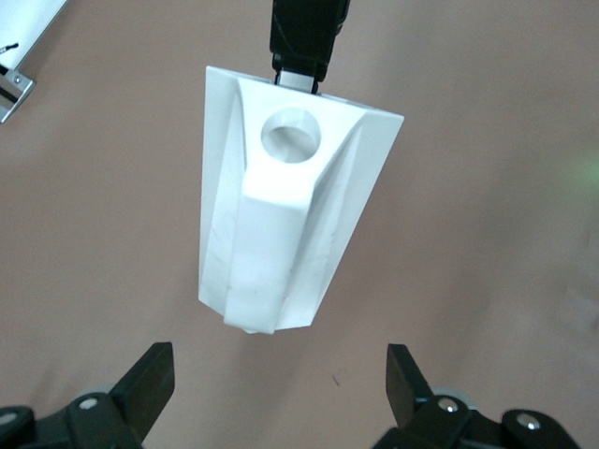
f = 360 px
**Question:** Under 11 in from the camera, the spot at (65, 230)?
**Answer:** no

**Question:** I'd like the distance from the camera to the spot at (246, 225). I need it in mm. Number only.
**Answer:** 194

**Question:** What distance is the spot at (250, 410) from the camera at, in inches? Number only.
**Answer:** 21.5

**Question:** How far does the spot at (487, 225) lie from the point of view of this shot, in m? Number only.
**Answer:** 0.609

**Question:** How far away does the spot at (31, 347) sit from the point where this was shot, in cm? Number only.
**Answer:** 52.9

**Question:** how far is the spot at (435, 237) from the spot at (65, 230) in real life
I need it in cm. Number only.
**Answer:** 58.5

